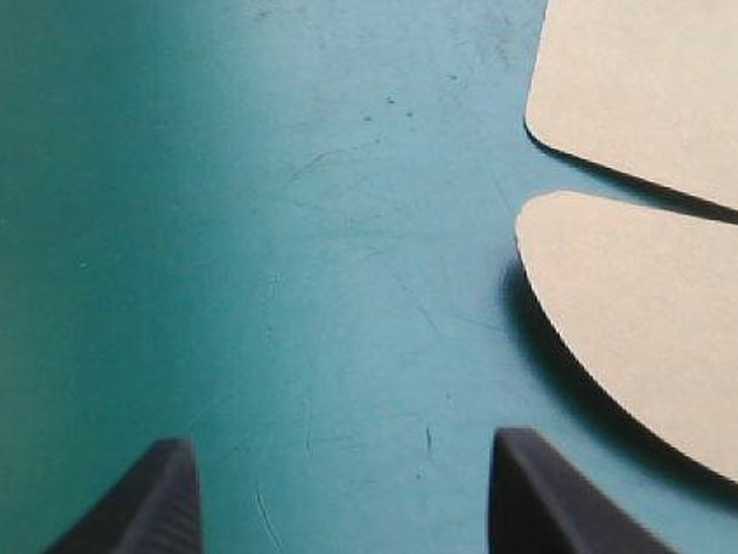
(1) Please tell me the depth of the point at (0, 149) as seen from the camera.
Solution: Somewhere near 34 centimetres.
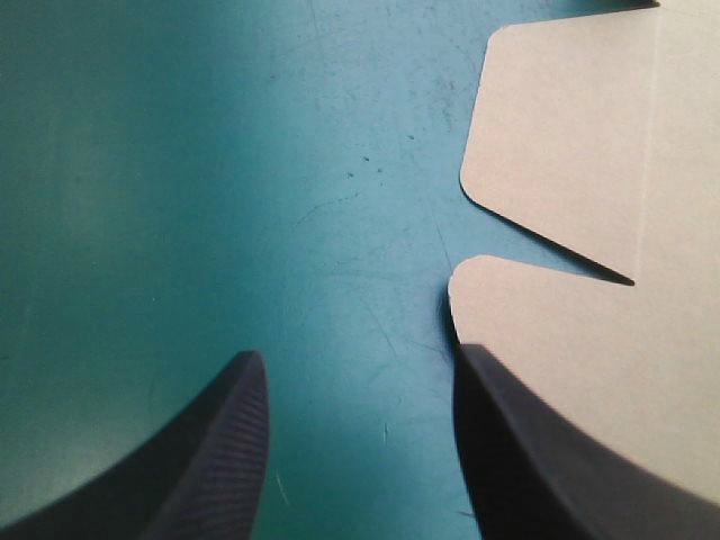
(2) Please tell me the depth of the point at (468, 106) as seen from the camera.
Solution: Somewhere near 33 centimetres.
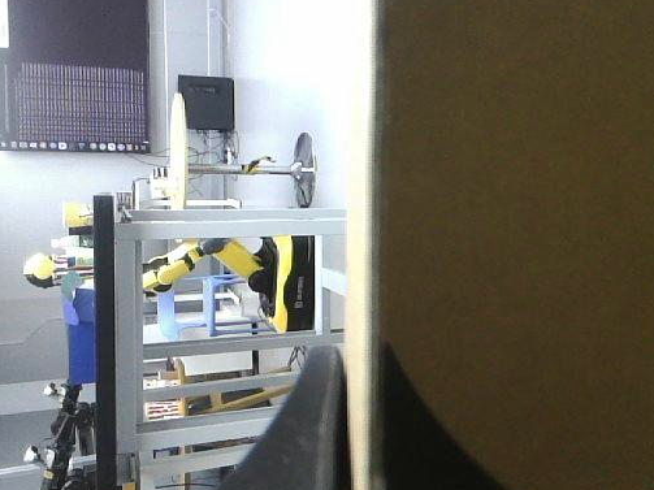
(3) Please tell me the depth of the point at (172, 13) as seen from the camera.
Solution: Somewhere near 500 centimetres.
